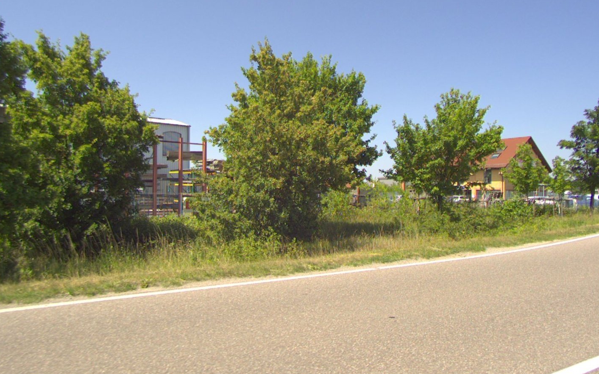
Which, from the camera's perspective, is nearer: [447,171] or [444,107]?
[444,107]

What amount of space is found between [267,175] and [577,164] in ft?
93.8

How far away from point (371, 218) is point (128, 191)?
47.7 feet

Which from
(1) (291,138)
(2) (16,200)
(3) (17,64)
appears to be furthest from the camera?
(1) (291,138)

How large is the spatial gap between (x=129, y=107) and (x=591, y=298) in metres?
13.8

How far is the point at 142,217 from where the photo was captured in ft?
55.7

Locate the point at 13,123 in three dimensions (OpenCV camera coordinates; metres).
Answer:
(-9.01, -1.92, 12.42)

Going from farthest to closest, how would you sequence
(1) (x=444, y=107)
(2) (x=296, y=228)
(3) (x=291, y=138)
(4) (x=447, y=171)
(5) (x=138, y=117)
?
1. (4) (x=447, y=171)
2. (1) (x=444, y=107)
3. (5) (x=138, y=117)
4. (2) (x=296, y=228)
5. (3) (x=291, y=138)

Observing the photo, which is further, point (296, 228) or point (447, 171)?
point (447, 171)

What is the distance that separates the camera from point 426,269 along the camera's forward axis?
7.54 m

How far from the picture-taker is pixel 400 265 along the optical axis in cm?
787

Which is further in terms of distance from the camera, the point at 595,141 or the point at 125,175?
the point at 595,141

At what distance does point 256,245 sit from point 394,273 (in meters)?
3.96

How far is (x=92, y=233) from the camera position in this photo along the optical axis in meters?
13.0

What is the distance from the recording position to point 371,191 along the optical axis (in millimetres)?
31759

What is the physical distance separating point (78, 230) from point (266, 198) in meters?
6.17

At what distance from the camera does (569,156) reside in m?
32.6

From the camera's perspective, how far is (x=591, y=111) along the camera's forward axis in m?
32.7

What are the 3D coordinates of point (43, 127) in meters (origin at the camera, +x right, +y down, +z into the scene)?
(-8.08, -1.82, 12.51)

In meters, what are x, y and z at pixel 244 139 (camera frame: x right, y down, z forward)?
(-1.85, -1.52, 13.80)

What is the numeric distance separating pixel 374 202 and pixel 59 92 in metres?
21.7

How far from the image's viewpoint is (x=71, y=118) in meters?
12.3

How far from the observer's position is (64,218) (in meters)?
12.9
